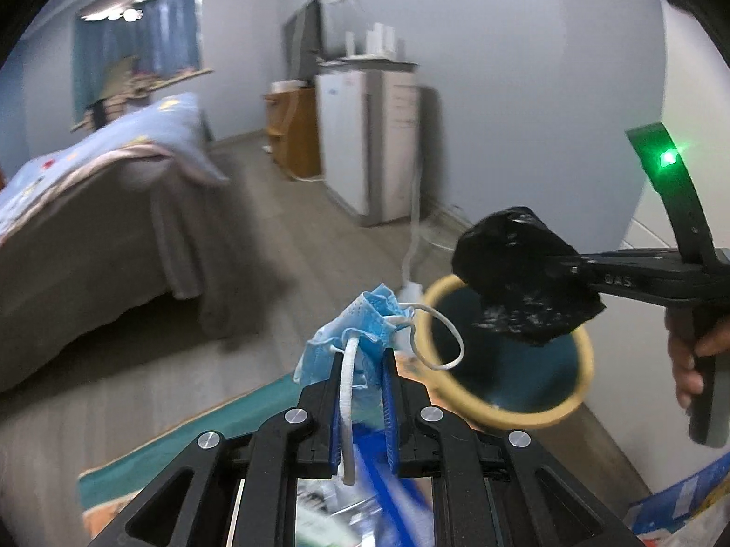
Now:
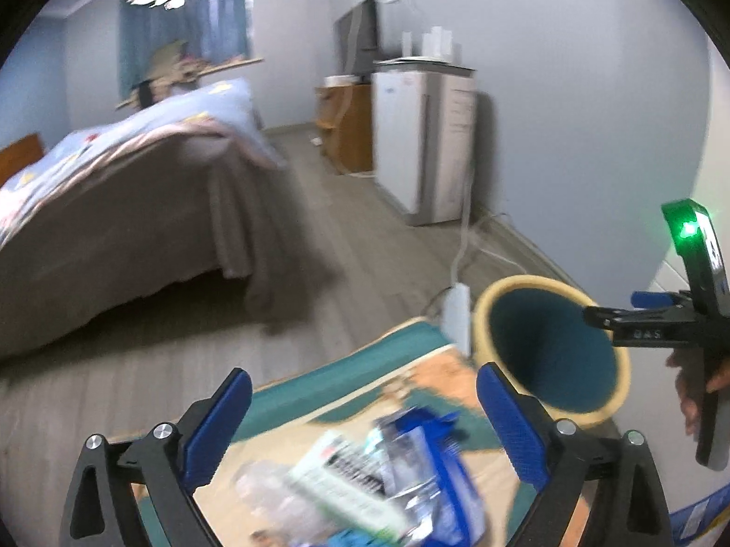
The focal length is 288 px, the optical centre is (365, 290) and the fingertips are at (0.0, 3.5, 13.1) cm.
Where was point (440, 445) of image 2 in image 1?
[379, 460]
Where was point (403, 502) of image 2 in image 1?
[345, 518]
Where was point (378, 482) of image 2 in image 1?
[321, 499]
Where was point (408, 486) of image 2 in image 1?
[349, 503]
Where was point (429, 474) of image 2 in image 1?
[369, 490]
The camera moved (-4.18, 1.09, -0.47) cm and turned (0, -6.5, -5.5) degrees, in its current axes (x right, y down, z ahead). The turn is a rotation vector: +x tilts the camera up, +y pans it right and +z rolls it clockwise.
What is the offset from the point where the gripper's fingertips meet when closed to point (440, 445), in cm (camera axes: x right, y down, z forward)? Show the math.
Same point in image 1: (379, 460)
Lens distortion: too large to triangulate
Depth by eye ≈ 21.2 cm
Right of the camera ≈ 6.3 cm
Down from the camera ≈ 13.1 cm
From the fingertips = (right, down, depth) − fingertips = (6.3, 13.1, 21.2) − (0.0, 3.5, 13.1) = (6.3, 9.6, 8.1) cm
If I closed now, would that point be between the fingertips? no
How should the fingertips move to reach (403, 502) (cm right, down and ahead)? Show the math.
Same point in image 1: (345, 518)
Lens distortion: too large to triangulate
Depth by eye ≈ 17.5 cm
Right of the camera ≈ 2.9 cm
Down from the camera ≈ 16.3 cm
From the fingertips = (right, down, depth) − fingertips = (2.9, 16.3, 17.5) − (0.0, 3.5, 13.1) = (2.9, 12.8, 4.4) cm
If I closed now, would that point be between the fingertips? no
